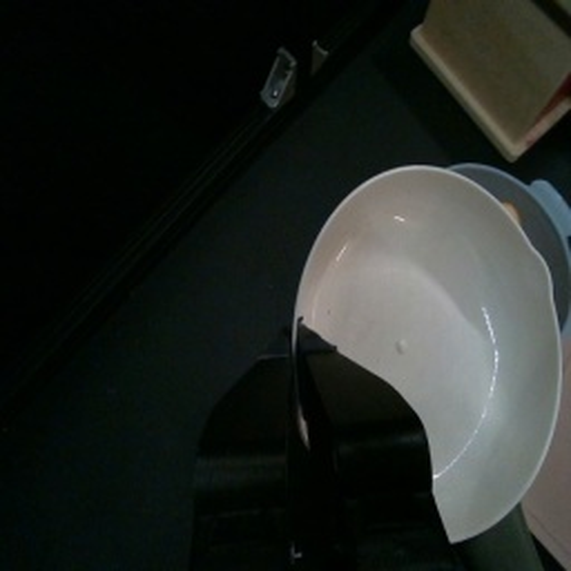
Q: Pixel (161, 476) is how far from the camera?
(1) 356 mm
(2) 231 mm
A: 2
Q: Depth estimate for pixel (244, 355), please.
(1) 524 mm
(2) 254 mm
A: 2
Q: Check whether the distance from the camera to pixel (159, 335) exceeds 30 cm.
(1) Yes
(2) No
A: 2
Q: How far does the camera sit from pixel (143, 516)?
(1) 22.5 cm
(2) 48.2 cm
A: 1
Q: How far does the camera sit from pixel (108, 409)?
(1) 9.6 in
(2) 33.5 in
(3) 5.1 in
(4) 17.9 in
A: 1
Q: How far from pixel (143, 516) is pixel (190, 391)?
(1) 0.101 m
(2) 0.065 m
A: 2
